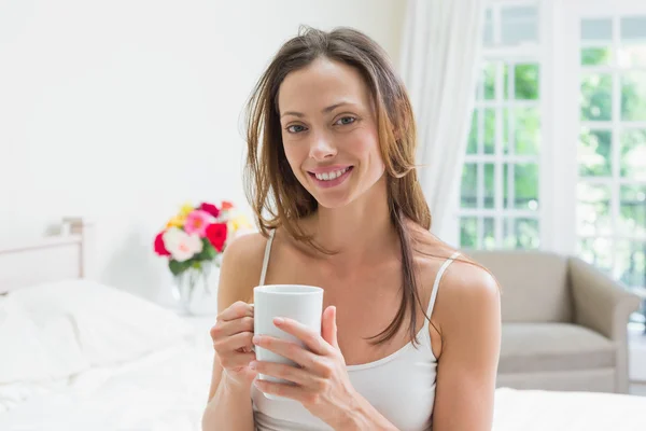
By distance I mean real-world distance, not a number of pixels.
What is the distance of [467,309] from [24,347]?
4.52 feet

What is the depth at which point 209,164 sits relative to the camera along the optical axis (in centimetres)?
367

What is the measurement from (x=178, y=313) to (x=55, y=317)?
1048mm

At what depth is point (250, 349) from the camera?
1.00m

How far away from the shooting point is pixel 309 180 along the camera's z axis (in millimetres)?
1164

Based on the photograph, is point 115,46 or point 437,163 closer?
point 115,46

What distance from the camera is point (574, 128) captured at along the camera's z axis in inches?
175

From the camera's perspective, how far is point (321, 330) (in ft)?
3.18

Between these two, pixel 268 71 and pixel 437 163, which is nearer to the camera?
pixel 268 71

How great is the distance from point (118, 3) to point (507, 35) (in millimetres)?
2459

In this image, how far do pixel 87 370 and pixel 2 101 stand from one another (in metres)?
0.94

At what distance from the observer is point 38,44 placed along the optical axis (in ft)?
8.82

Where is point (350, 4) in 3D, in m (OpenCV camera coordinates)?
(0.16, -1.24, 4.54)

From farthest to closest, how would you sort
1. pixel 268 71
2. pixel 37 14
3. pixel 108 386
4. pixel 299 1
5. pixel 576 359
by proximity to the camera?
pixel 299 1 → pixel 576 359 → pixel 37 14 → pixel 108 386 → pixel 268 71

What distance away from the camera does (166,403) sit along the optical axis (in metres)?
1.97

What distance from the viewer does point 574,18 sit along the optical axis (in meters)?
4.43

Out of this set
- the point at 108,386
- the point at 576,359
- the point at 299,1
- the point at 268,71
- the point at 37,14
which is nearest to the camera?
the point at 268,71

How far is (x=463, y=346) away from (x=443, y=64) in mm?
3518

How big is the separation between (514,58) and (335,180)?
12.2ft

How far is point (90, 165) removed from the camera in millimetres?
2939

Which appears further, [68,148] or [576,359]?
[576,359]

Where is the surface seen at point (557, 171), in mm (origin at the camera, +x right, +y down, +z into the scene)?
(1355, -252, 4461)

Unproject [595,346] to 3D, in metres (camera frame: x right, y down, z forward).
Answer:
(1.25, 0.60, 3.54)
